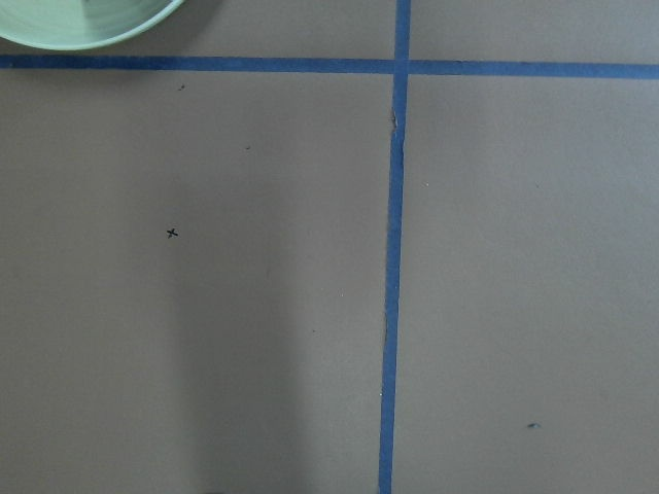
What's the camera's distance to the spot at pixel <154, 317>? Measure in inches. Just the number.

14.3

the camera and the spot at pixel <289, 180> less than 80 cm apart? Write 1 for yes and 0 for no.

1

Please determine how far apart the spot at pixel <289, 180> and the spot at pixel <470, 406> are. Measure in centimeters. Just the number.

21.7

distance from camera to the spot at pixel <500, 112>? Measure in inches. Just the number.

13.5

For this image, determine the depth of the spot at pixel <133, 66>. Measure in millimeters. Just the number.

350

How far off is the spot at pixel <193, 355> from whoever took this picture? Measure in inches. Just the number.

14.4

